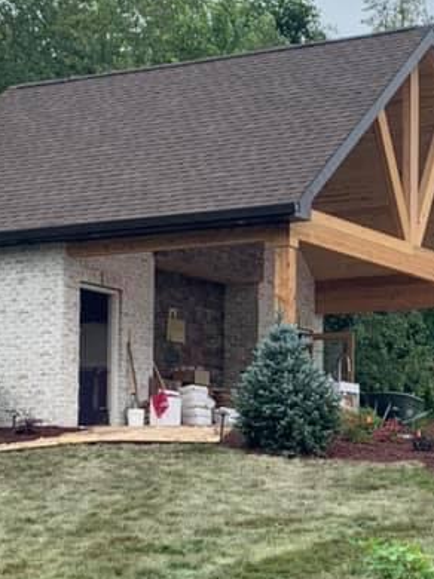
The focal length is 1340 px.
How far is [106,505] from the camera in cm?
1159

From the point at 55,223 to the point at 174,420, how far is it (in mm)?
3011

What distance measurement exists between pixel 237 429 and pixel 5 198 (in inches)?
238

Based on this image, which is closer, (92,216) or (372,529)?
(372,529)

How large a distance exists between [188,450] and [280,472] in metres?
1.80

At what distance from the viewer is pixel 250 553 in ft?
31.0

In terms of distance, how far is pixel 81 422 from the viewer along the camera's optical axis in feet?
64.7

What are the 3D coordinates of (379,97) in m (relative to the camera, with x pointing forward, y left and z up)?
(17.79, -2.13, 2.50)

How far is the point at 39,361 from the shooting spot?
17813 mm

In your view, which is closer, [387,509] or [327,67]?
[387,509]

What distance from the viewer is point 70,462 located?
552 inches

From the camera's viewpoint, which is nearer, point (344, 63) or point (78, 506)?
point (78, 506)

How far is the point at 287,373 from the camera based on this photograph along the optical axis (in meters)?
14.5

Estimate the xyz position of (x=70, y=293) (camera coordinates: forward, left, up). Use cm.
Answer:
(1798, 193, -6)

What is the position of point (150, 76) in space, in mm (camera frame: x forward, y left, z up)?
(21967, 1032, 3360)

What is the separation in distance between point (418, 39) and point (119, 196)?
15.9ft

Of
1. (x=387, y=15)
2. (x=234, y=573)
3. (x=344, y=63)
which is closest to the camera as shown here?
(x=234, y=573)

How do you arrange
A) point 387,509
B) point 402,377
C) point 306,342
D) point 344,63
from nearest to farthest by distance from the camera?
point 387,509
point 306,342
point 344,63
point 402,377

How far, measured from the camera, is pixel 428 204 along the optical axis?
63.8 feet

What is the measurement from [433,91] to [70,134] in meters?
5.47

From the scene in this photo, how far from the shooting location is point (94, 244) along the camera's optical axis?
17602mm

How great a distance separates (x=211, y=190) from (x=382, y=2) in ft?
56.4

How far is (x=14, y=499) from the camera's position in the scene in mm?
12174
